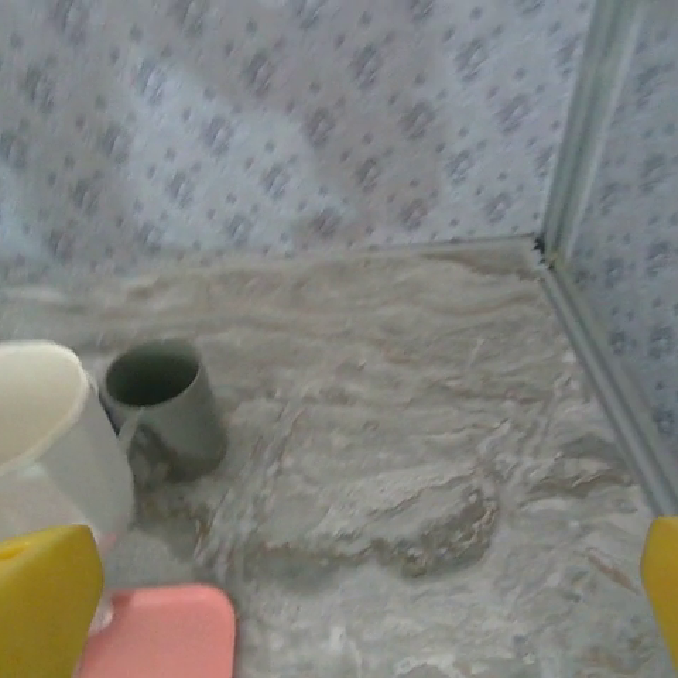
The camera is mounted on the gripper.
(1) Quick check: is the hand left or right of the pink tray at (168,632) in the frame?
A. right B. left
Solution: A
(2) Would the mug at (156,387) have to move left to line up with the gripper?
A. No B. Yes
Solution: A
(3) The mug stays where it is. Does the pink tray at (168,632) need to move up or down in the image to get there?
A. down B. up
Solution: B
